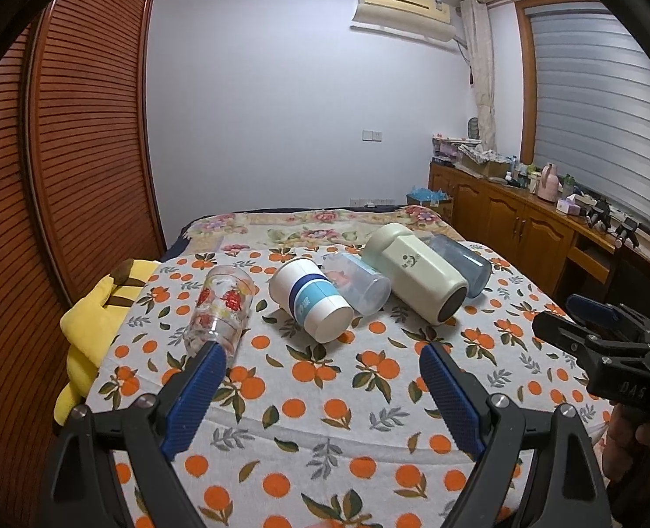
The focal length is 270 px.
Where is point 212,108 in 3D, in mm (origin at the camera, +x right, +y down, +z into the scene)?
(-875, -1223, 1724)

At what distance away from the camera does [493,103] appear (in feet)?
5.48

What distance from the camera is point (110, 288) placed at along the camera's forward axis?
461mm

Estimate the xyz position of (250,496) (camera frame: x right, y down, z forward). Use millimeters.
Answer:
(-55, 170, 136)

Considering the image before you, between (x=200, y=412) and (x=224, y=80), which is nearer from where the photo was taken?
(x=200, y=412)

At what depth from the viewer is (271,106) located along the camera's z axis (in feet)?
5.95

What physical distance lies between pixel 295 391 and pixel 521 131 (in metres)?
2.30

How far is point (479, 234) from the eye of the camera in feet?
5.55

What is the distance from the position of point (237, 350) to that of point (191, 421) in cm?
20.9

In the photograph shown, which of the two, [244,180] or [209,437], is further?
[244,180]

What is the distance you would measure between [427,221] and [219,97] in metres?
1.77

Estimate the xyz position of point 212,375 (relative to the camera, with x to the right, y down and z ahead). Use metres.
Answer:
(-0.046, 0.045, 0.096)

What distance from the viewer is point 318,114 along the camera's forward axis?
6.280 ft

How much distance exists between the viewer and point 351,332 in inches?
11.96

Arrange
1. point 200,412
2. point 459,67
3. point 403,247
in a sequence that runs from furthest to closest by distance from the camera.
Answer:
1. point 459,67
2. point 403,247
3. point 200,412

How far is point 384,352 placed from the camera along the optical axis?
27.6 cm

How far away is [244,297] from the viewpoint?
0.29 meters

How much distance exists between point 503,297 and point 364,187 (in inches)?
80.91

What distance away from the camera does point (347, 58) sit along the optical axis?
66.81 inches

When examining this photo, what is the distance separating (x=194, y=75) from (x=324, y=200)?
1575mm

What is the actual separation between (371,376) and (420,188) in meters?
2.20

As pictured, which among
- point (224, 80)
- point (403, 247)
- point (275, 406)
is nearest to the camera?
point (275, 406)

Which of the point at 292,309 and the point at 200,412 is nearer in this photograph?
the point at 200,412
